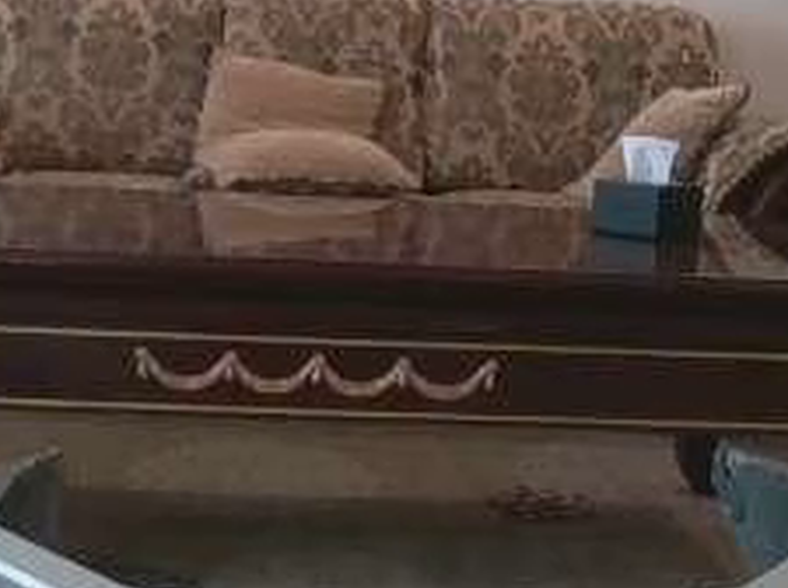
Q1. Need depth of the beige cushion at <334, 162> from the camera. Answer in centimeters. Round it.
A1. 293 centimetres

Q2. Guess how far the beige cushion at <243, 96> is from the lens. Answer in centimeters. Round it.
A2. 342 centimetres

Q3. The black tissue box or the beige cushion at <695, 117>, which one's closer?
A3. the black tissue box

